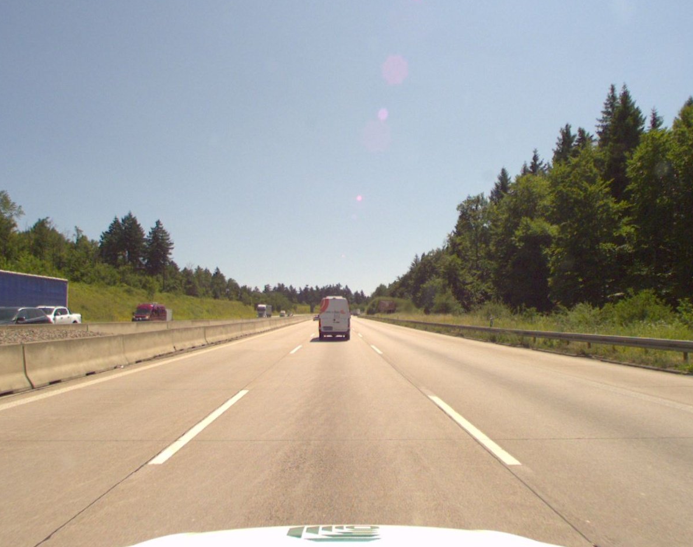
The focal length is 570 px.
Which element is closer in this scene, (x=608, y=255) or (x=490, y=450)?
(x=490, y=450)

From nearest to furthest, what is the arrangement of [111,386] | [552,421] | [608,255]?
1. [552,421]
2. [111,386]
3. [608,255]

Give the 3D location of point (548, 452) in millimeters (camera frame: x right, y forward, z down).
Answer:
(2241, 6323, 1991)

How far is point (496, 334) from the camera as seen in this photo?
3350 centimetres

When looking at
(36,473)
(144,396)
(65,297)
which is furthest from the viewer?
(65,297)

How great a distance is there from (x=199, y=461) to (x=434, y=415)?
4.04 m

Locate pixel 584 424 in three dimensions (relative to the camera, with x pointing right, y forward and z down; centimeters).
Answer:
(327, 786, 209)

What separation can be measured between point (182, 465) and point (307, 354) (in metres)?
17.0

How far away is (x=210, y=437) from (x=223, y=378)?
6956 mm

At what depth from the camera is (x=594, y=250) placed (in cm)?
5236

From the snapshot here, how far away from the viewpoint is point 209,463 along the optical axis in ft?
18.8

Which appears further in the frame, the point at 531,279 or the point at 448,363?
the point at 531,279

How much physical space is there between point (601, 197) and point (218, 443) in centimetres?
5680

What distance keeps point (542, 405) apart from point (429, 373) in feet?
18.3

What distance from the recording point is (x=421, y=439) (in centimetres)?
678

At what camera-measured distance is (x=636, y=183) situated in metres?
56.0

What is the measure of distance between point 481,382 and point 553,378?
2126mm

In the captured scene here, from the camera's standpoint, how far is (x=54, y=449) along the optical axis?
245 inches

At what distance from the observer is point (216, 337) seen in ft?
106

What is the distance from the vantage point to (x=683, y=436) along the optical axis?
276 inches

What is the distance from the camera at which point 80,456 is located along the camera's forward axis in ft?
19.3

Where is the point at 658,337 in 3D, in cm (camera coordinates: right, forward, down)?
(1001, 1857, 210)

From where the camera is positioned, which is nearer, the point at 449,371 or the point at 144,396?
the point at 144,396
